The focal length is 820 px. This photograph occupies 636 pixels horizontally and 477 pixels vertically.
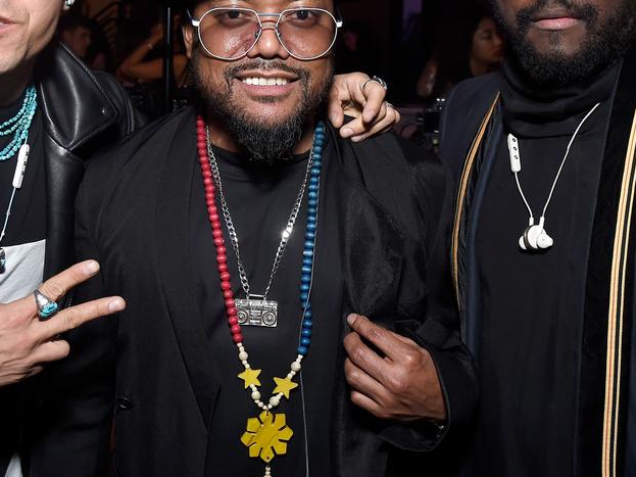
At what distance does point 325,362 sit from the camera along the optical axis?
203 centimetres

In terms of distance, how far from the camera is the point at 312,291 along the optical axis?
6.70ft

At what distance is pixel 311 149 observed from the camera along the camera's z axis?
7.16 ft

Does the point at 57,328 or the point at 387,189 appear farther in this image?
the point at 387,189

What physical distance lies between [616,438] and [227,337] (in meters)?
0.90

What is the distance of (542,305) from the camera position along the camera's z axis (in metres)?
2.00

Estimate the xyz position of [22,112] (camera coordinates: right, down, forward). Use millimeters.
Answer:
(-764, -324, 2081)

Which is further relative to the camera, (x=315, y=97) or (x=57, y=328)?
(x=315, y=97)

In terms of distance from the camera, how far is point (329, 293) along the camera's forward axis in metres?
2.04

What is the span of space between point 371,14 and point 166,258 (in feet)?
31.8

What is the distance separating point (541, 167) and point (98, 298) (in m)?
1.14

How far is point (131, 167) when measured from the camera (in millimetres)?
2083

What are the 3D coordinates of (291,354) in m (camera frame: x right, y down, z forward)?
(-0.07, 0.28, 2.03)

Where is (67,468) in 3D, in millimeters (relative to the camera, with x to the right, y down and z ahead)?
(-624, 571, 2067)

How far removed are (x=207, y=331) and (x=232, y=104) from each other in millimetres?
562

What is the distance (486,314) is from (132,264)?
884mm

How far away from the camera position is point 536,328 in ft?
6.58

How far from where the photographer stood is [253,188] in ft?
7.07

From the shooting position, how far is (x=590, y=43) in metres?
2.00

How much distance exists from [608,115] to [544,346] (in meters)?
0.56
